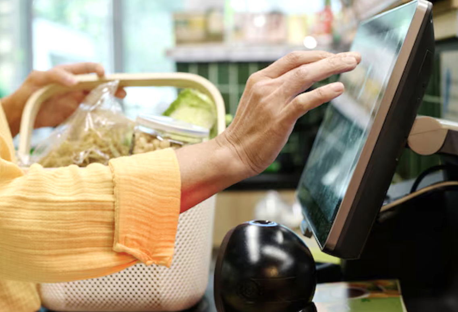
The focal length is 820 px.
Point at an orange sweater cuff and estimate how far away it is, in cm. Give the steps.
Pixel: (147, 205)
Edges: (147, 153), (147, 265)
Apparent size = 265 - 153 = 112 px
True size ≈ 13.7 cm
Depth = focal length * true size / apparent size = 820 * 13.7 / 112 = 100.3 cm
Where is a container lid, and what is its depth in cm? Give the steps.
Pixel: (171, 125)
Edges: (136, 119), (208, 133)
Apparent size = sqrt((208 - 136)^2 + (133 - 119)^2) = 73 px
True size ≈ 10.9 cm
Depth = focal length * true size / apparent size = 820 * 10.9 / 73 = 122.4 cm
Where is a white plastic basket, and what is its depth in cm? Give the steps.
Pixel: (140, 276)
Edges: (133, 74), (144, 309)
Apparent size = sqrt((144 - 133)^2 + (309 - 74)^2) = 235 px
True size ≈ 35.2 cm
Depth = focal length * true size / apparent size = 820 * 35.2 / 235 = 122.8 cm
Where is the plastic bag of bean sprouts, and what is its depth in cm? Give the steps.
Pixel: (89, 133)
Edges: (42, 164), (121, 111)
Apparent size = sqrt((121 - 42)^2 + (164 - 111)^2) = 95 px
True size ≈ 15.8 cm
Depth = focal length * true size / apparent size = 820 * 15.8 / 95 = 136.4 cm
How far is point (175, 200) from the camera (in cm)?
100.9
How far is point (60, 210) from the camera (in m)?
1.00
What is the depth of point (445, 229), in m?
1.23
